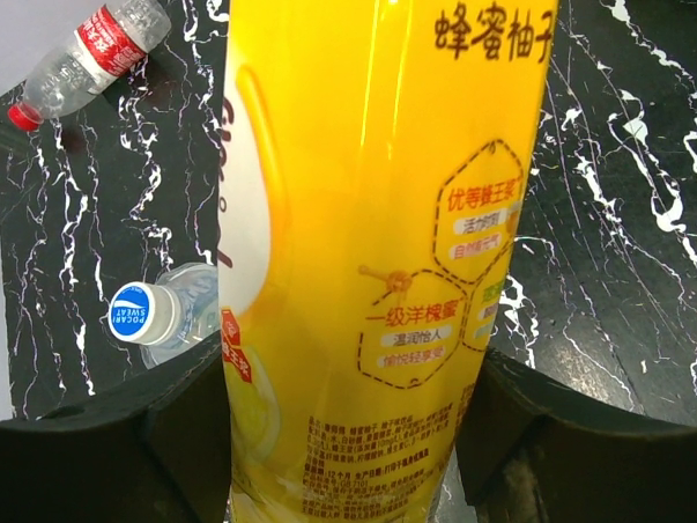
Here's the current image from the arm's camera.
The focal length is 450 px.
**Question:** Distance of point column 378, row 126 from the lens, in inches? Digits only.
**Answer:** 2.5

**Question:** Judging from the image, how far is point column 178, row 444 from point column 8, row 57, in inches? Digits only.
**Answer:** 29.0

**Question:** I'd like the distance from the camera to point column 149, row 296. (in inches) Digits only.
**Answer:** 8.6

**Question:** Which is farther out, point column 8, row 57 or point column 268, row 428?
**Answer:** point column 8, row 57

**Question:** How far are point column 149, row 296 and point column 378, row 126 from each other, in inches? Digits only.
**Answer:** 7.4

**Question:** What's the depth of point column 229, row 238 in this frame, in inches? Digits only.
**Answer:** 3.2

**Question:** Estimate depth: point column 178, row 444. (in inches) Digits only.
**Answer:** 3.4

